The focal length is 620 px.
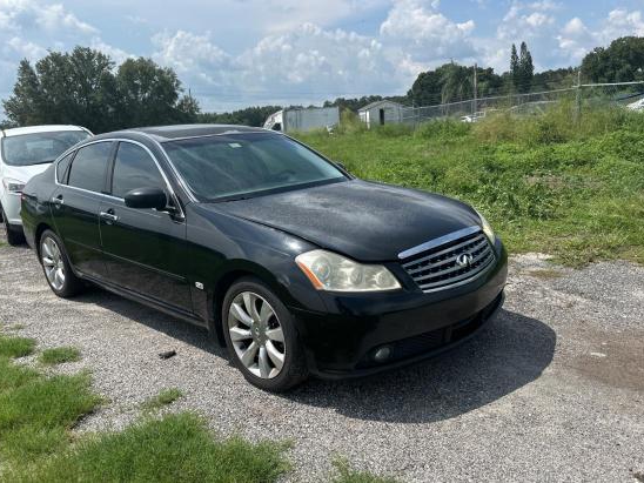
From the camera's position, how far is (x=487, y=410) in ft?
11.5

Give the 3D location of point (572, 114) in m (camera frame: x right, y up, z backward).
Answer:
(6.70, 3.39, -16.58)

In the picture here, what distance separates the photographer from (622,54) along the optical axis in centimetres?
7383

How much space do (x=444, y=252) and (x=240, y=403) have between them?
155cm

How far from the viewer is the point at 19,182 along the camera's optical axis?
8.88 m

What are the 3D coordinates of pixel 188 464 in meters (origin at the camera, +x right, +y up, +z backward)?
(-0.65, -1.08, -2.97)

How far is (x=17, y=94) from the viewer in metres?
69.8

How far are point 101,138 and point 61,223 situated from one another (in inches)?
36.0

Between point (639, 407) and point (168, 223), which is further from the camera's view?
point (168, 223)

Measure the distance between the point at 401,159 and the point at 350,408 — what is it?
12.3 m

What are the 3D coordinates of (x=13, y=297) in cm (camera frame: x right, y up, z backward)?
(-328, -60, -647)

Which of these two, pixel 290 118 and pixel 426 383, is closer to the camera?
pixel 426 383

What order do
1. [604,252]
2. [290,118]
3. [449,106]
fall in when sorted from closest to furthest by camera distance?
[604,252] → [449,106] → [290,118]

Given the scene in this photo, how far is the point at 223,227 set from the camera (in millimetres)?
4003

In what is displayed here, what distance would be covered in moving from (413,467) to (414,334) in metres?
0.79

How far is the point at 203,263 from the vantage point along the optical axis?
13.4ft

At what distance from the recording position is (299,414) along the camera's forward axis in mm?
3590

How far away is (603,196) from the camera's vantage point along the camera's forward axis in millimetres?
8410

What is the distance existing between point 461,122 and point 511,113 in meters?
5.31

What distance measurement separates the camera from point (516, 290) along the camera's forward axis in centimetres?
555

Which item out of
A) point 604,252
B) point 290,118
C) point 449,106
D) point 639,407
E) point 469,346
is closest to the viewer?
point 639,407

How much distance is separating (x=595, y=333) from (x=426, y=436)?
1.97 meters

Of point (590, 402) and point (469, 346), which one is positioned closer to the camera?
point (590, 402)
